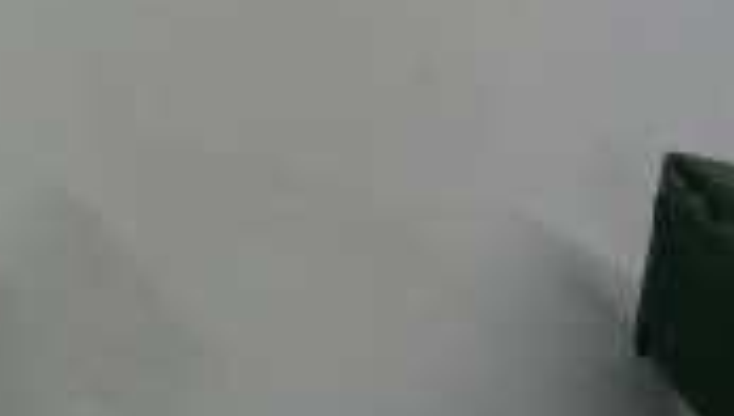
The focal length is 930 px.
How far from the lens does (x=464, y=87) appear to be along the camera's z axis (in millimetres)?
125

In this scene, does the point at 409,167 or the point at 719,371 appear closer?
the point at 719,371

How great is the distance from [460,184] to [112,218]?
0.043 meters

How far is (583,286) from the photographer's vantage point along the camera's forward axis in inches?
4.51

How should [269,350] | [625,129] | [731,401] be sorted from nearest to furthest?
1. [731,401]
2. [269,350]
3. [625,129]

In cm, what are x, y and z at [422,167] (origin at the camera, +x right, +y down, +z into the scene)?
(0.6, -0.5, 11.8)

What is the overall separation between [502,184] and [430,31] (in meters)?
0.024

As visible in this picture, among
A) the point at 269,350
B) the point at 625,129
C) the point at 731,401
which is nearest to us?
the point at 731,401

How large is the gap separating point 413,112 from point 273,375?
0.040 meters

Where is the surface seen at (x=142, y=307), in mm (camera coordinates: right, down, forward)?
(-26, 11, 104)

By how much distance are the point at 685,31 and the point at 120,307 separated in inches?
3.38

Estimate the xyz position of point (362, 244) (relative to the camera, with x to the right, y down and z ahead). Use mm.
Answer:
(-1, 4, 112)

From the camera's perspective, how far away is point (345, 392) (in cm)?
10.4

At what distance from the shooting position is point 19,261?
4.07 inches

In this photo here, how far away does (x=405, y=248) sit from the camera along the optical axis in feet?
0.370

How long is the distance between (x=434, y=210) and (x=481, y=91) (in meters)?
0.019

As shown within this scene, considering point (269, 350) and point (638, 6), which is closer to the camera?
point (269, 350)

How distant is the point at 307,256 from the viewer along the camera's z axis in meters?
0.110

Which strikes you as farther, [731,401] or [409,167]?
[409,167]

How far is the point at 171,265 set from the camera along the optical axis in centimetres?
10.6

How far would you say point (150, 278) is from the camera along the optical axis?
0.345 ft

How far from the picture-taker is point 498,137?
0.122 m

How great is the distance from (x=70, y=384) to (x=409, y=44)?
0.206 feet
